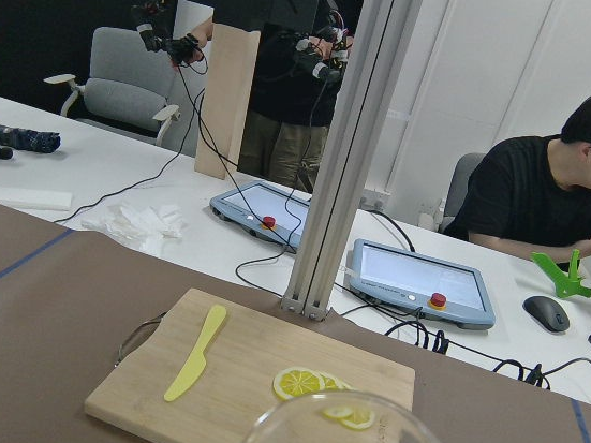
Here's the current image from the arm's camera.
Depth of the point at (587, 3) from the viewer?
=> 2.12 m or so.
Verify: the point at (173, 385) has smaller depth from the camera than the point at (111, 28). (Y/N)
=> Y
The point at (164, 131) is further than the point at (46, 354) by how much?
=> The point at (164, 131) is farther by 1.79 m.
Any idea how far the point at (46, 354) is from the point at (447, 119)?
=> roughly 2.24 m
